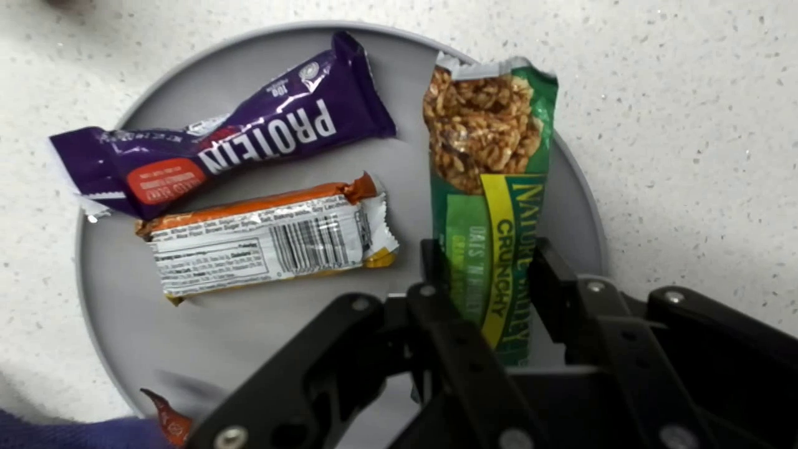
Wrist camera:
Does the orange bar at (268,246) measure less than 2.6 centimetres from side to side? No.
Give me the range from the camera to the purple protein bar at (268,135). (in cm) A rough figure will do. Approximately 19 centimetres.
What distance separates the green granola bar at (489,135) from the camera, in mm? Depth: 142 millimetres.
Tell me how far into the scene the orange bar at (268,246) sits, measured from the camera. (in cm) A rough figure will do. It's about 21 centimetres away.
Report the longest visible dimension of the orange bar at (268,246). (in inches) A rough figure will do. Roughly 4 inches at its longest.
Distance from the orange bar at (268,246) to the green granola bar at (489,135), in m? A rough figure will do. Roughly 0.12 metres in a straight line.
